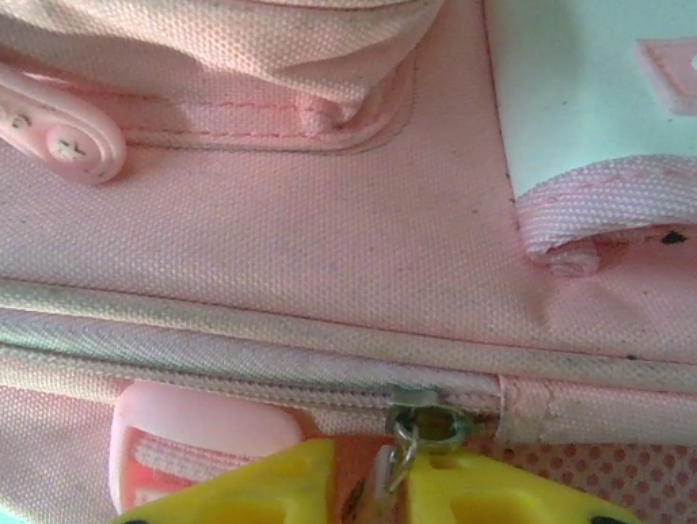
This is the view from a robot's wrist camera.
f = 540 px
Q1. From this vantage point, how far off is the spot at pixel (49, 278), in m?
A1. 0.088

Q2. What's the range from the camera to the metal slider @ (426, 421), in m?
A2. 0.081

